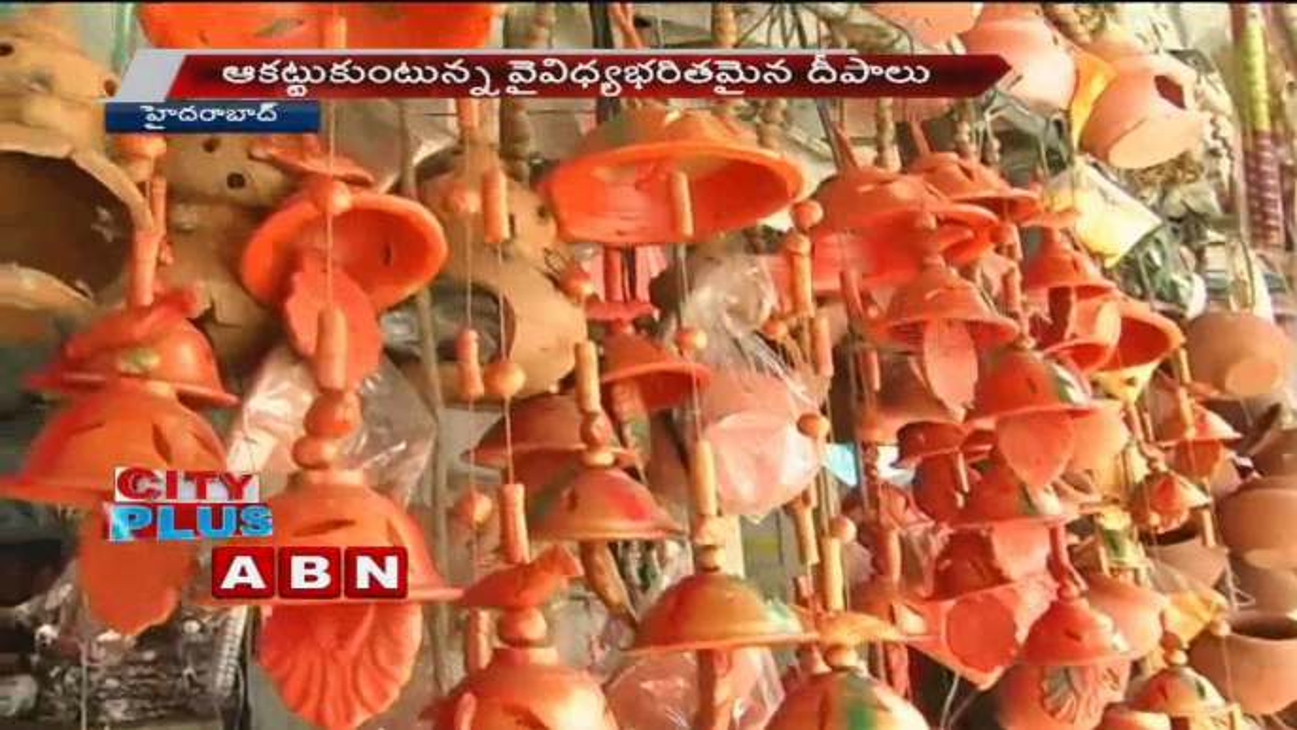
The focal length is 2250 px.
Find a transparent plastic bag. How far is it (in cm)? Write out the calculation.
Location: (749, 392)
Opposite edges: (726, 263), (772, 509)
Apparent size = √((772 - 726)² + (509 - 263)²) = 250 px
Real size ≈ 17.4 cm
Distance from the camera = focal length × real size / apparent size = 2250 × 17.4 / 250 = 156.6 cm
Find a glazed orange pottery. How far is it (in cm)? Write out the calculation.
Location: (668, 180)
Opposite edges: (541, 188), (800, 171)
Apparent size = √((800 - 541)² + (188 - 171)²) = 260 px
Real size ≈ 16.5 cm
Distance from the camera = focal length × real size / apparent size = 2250 × 16.5 / 260 = 142.8 cm
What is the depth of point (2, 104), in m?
1.285
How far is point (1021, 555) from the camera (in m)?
1.685
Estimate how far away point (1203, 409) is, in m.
2.009
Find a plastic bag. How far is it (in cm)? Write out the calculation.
Location: (362, 449)
Opposite edges: (235, 417), (433, 437)
Apparent size = √((433 - 235)² + (437 - 417)²) = 199 px
Real size ≈ 12.6 cm
Distance from the camera = focal length × real size / apparent size = 2250 × 12.6 / 199 = 142.5 cm
